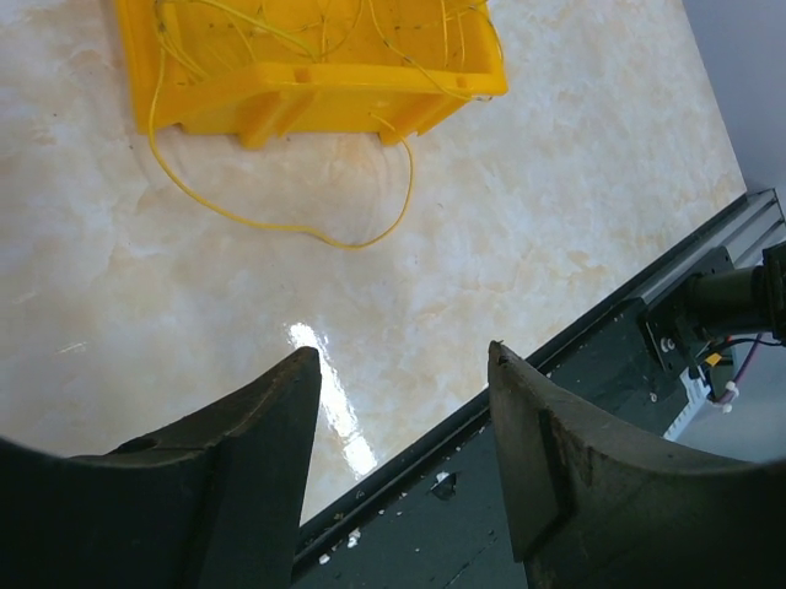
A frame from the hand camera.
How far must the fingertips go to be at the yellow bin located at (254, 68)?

5.0 inches.

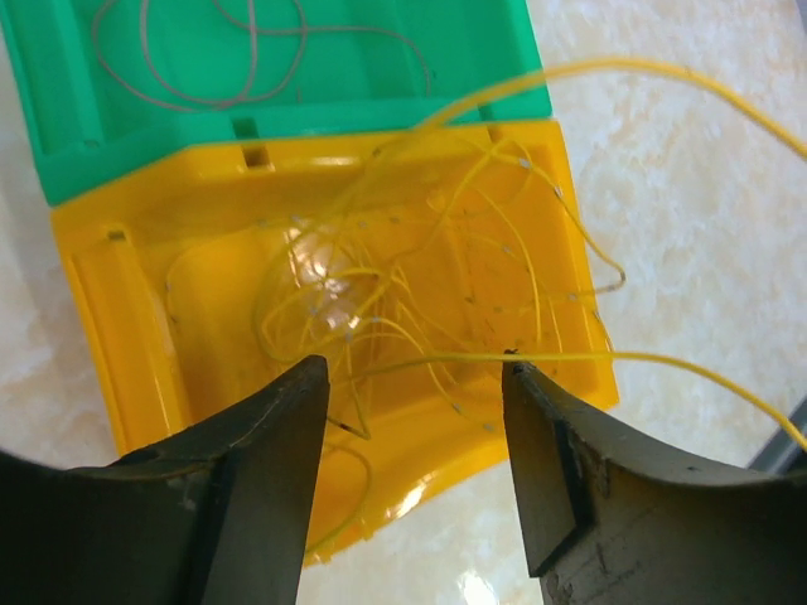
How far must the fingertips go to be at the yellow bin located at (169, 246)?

4.5 inches.

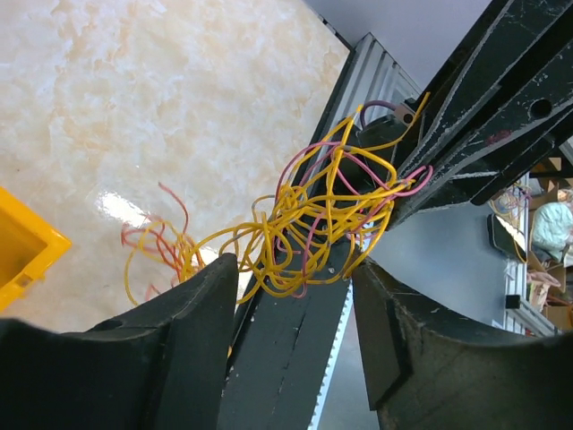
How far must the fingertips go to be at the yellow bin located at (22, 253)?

9.5 inches.

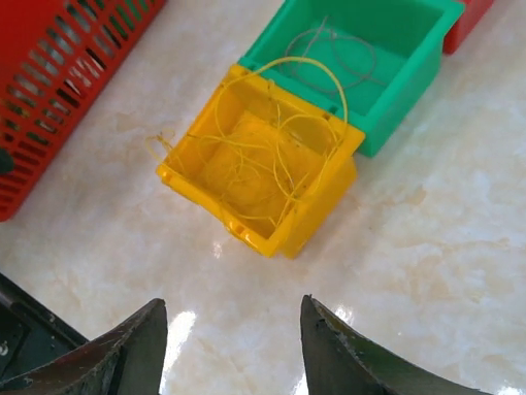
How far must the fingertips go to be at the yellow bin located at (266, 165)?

11.3 inches.

